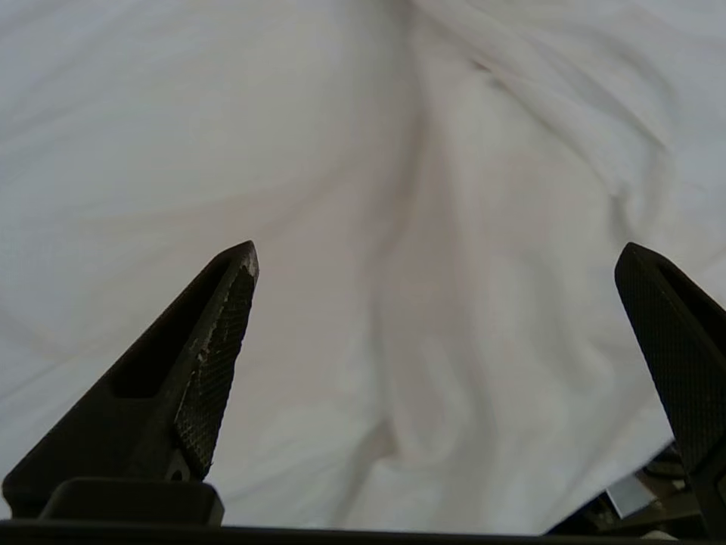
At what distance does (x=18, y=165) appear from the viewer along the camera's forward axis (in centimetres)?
32.5

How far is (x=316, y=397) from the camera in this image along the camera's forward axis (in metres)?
0.30

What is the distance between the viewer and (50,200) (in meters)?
0.33

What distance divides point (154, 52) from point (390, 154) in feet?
0.55

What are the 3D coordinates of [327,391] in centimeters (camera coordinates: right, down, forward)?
(-2.1, 7.3, 30.5)

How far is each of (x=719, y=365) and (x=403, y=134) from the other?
0.962 feet

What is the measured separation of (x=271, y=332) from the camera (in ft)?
1.00

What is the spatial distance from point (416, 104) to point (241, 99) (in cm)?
12.2

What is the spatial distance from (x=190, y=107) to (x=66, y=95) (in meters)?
0.08

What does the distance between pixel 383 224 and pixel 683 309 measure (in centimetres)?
23.5

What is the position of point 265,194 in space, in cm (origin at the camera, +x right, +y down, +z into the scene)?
(-6.5, -5.2, 33.7)

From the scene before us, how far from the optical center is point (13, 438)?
29.6 cm

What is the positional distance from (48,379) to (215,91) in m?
0.21

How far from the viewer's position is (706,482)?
8.1cm

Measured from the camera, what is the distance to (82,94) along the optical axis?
1.082ft

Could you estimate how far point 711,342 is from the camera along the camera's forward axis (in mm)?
84

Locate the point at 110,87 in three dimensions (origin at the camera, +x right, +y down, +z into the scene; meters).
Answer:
(-0.163, -0.120, 0.331)

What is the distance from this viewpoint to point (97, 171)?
329 millimetres
